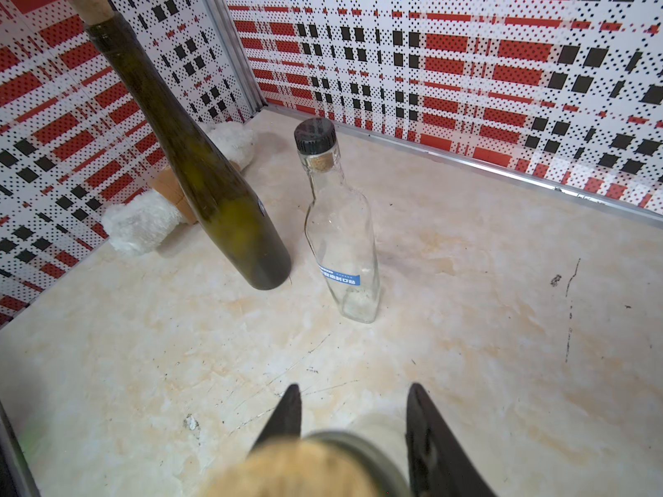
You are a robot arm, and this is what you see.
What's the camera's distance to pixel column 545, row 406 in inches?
about 11.7 inches
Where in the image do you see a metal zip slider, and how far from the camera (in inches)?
metal zip slider not found
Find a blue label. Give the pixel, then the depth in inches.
column 340, row 278, 11.5 inches
